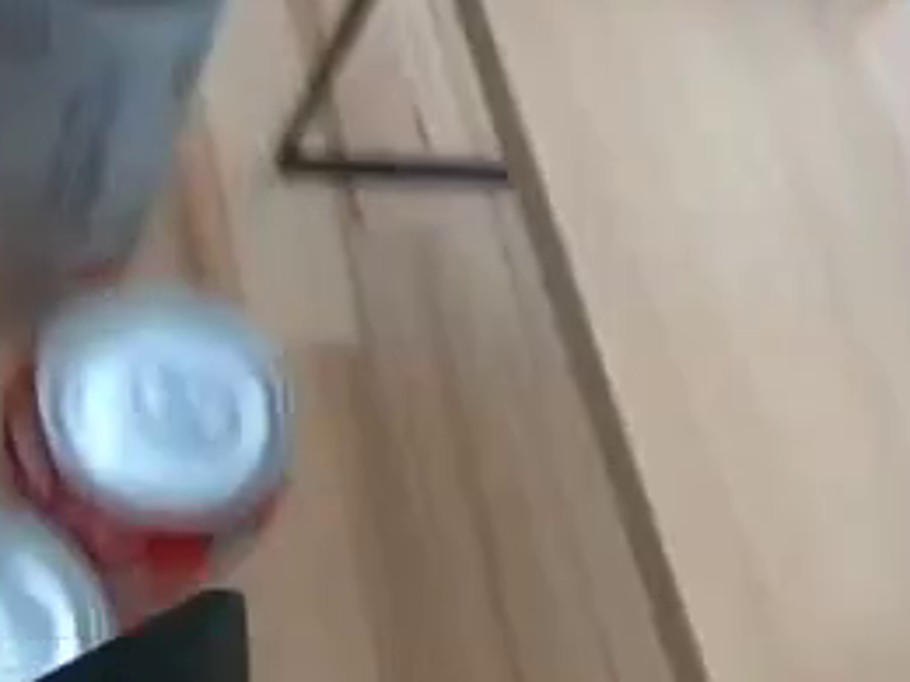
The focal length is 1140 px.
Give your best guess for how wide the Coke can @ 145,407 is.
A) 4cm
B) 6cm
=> B
